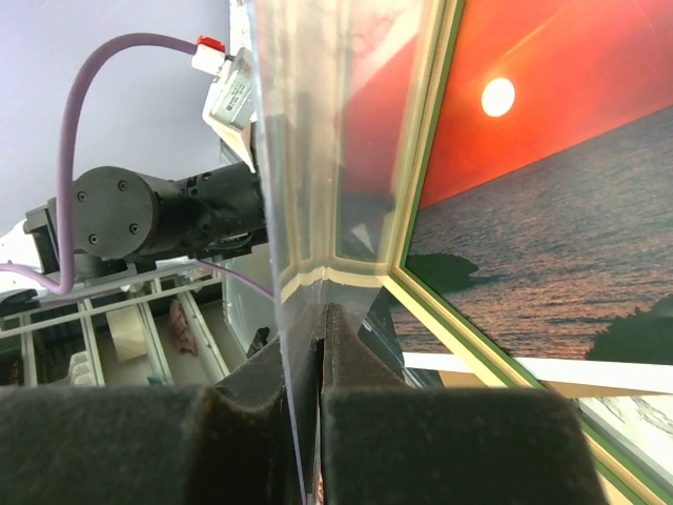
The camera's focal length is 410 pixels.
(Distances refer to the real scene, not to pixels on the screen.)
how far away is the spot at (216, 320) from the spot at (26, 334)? 110.3 cm
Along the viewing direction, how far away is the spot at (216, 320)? 281.1 cm
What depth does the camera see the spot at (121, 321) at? 266.2 cm
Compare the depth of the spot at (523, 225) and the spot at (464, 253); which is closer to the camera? The spot at (523, 225)
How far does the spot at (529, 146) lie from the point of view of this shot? 26.9 cm
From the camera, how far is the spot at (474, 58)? 28.7 cm
